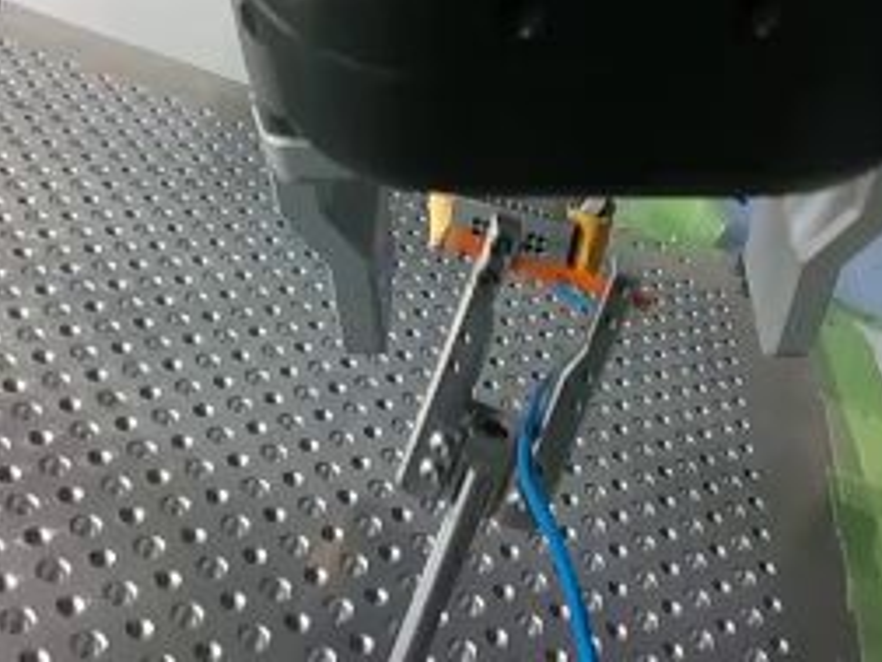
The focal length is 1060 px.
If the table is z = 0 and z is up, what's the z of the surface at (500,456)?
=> About 118 mm.
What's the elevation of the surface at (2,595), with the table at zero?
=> About 0 mm.
